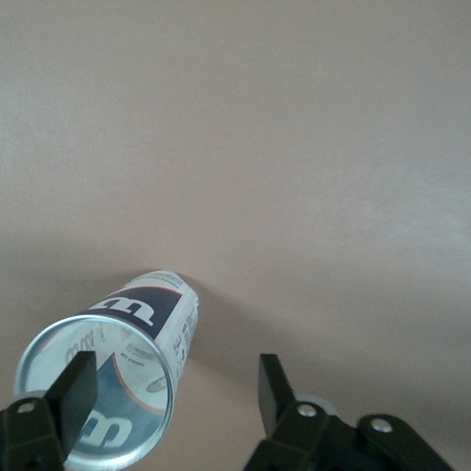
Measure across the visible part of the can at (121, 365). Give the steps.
Real size ≈ 7.1 cm
Edges: (84, 311), (165, 430)
Apparent size = √((165 − 84)² + (430 − 311)²) = 144 px
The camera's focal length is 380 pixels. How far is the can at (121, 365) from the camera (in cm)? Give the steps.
Distance = focal length × real size / apparent size = 380 × 7.1 / 144 = 18.7 cm
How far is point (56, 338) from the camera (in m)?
0.20
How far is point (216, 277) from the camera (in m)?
0.38
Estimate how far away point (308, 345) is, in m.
0.37
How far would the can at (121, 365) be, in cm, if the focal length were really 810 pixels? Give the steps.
Distance = focal length × real size / apparent size = 810 × 7.1 / 144 = 39.9 cm
